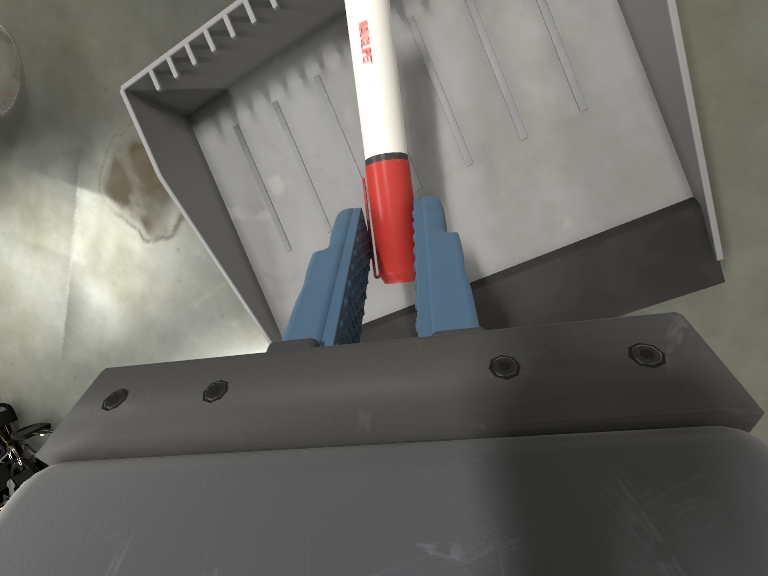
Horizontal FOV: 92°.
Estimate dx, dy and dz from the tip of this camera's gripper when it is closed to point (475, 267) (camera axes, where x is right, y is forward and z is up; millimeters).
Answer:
(48, 58, -14)

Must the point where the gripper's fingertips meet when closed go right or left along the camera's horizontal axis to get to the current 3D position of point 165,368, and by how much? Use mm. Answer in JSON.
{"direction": "left", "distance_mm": 47}

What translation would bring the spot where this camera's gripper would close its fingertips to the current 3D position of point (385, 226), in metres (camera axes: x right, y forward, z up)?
(-0.003, -0.008, -0.002)

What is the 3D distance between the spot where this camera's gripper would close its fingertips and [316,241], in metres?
0.091

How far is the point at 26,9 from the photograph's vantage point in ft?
0.860

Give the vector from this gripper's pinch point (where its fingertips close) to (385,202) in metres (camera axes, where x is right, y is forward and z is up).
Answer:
(-0.003, -0.010, 0.007)

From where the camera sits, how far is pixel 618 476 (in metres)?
0.043

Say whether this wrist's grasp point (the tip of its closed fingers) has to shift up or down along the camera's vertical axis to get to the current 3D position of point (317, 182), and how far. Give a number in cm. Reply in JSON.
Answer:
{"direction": "up", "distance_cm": 3.8}

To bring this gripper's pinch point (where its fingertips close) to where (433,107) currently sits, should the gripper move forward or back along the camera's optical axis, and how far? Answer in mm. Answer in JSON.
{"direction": "forward", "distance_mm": 52}

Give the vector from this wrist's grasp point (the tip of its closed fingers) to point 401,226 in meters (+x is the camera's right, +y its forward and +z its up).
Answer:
(0.004, -0.009, -0.002)

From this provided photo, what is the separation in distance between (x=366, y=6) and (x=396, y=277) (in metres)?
0.099

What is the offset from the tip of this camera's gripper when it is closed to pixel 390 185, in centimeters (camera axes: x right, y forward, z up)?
(-0.1, -1.1, 1.3)

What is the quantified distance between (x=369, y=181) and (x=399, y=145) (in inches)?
0.69

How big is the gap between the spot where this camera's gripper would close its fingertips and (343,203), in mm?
81

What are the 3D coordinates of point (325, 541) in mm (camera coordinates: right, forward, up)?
(-7, 44, -30)

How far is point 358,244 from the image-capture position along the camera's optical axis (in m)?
0.130

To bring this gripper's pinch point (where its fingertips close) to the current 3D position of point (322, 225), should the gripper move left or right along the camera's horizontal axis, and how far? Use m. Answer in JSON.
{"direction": "left", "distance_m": 0.041}

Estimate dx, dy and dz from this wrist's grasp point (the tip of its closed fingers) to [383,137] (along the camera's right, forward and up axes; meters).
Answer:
(-0.003, -0.012, 0.031)

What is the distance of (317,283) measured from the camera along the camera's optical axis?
109mm

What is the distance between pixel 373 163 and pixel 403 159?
0.012 metres
